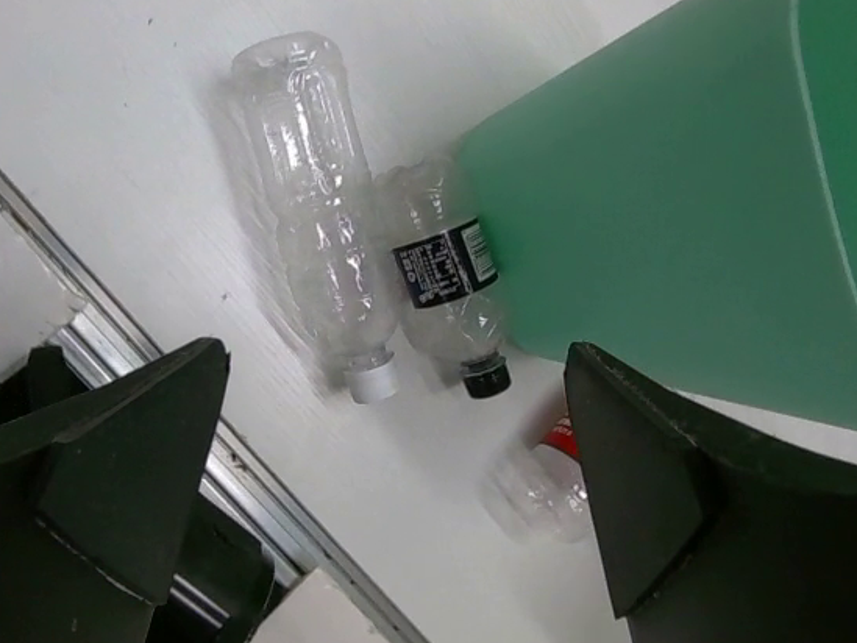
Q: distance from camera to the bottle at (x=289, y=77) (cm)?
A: about 32.9 cm
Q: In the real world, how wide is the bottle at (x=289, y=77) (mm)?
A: about 57 mm
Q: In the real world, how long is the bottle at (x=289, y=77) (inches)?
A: about 8.2 in
